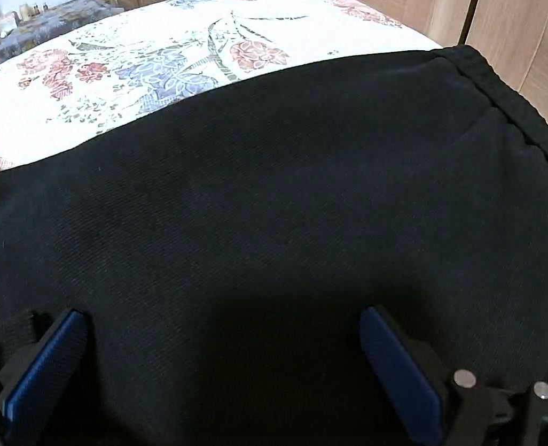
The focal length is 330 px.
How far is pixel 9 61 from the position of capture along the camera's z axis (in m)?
0.232

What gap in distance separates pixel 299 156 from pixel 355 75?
0.080m

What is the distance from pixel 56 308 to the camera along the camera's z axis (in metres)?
0.098

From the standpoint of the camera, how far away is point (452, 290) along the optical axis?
0.120 m

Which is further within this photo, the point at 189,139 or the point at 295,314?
the point at 189,139

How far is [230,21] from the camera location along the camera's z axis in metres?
0.273

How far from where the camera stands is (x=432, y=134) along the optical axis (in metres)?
0.165

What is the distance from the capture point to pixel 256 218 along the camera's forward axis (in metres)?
0.125

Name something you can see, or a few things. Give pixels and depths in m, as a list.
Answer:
- floral bedspread (128, 65): 0.219 m
- black pants (224, 198): 0.127 m

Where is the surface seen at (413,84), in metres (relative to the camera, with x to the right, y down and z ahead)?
(0.090, -0.084, 0.180)

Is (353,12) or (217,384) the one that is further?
(353,12)

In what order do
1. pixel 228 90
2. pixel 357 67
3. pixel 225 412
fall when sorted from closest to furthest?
1. pixel 225 412
2. pixel 228 90
3. pixel 357 67

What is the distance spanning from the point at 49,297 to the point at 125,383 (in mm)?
44

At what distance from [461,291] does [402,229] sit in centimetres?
3.8

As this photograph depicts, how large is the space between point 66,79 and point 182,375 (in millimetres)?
242

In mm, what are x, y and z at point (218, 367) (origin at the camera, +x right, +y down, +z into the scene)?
(-17, 46, 98)

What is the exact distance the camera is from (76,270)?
10.5cm

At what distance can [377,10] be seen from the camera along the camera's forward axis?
13.69 inches
